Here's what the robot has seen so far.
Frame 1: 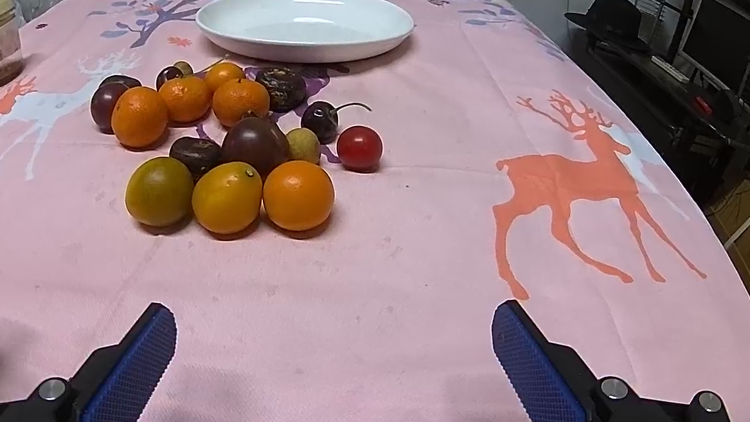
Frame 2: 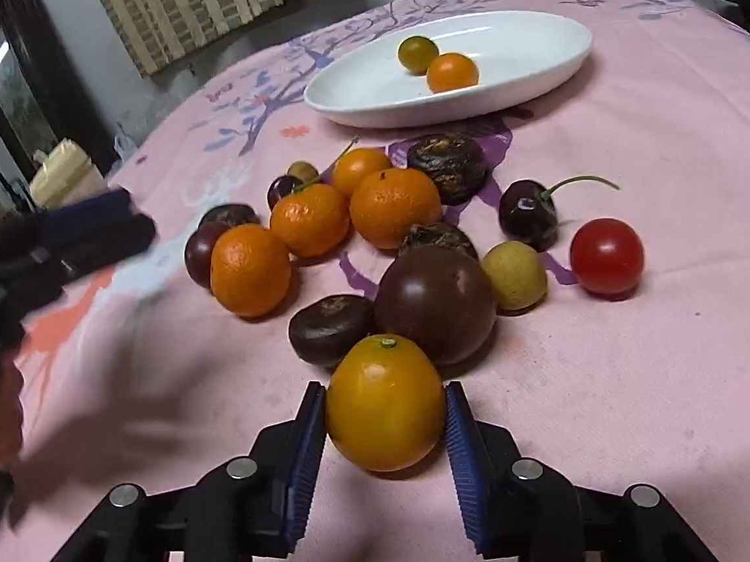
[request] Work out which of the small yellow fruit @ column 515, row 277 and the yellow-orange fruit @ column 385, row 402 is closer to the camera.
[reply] the yellow-orange fruit
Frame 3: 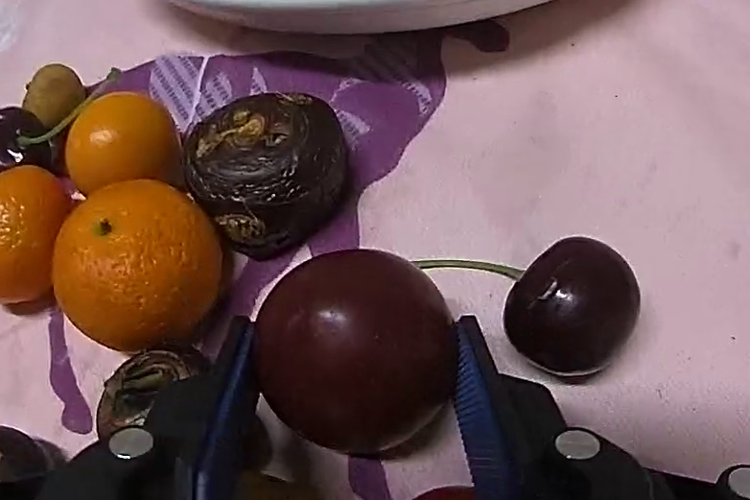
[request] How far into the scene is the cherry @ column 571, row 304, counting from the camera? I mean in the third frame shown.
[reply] around 109 millimetres
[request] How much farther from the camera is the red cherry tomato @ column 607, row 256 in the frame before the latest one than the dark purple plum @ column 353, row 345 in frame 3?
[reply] 23 millimetres
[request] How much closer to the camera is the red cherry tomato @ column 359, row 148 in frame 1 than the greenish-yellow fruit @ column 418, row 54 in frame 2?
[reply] 72 millimetres
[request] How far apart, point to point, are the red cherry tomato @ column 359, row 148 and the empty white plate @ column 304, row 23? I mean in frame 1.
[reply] around 308 millimetres
